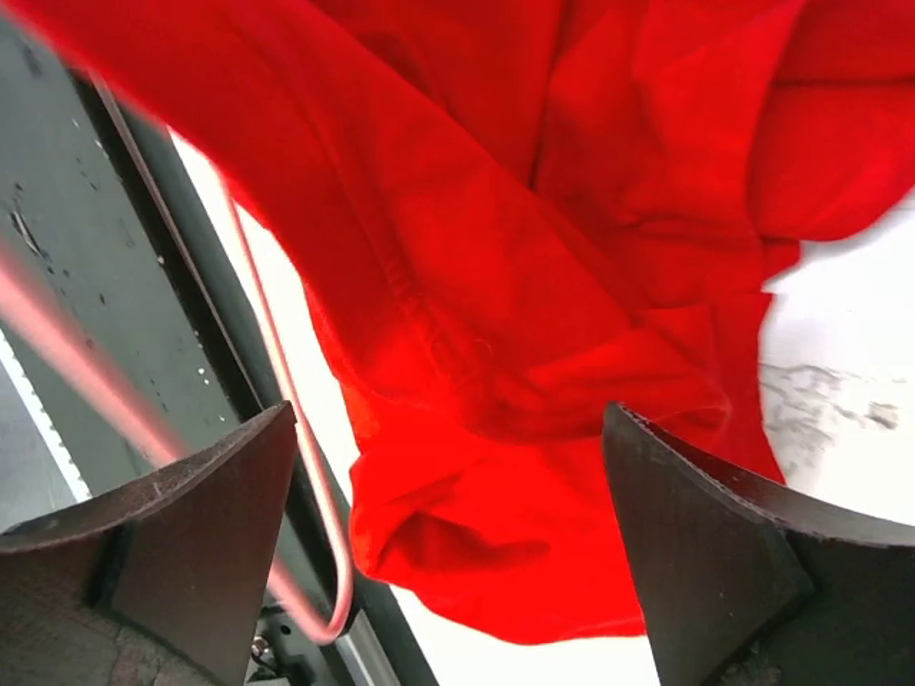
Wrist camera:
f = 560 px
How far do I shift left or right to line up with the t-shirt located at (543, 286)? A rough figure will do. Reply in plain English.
About 1 in to the right.
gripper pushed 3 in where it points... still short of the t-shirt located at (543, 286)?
no
